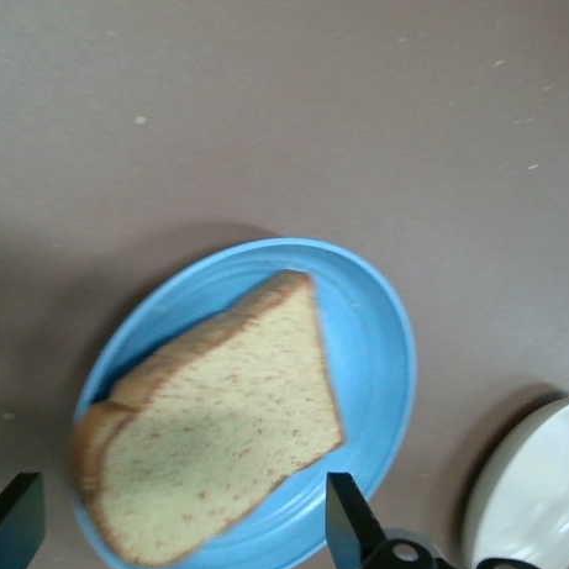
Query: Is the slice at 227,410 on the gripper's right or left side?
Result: The lateral correction needed for the slice at 227,410 is to the right.
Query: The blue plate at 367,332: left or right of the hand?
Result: The lateral correction needed for the blue plate at 367,332 is to the right.
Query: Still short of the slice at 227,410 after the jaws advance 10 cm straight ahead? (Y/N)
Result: N
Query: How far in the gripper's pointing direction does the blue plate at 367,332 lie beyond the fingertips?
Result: The along-axis distance from the fingertips to the blue plate at 367,332 works out to 4.6 in.
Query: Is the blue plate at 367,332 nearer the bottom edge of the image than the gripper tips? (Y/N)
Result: N.
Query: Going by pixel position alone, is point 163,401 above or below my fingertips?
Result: Point 163,401 appears above the fingertips in the image.
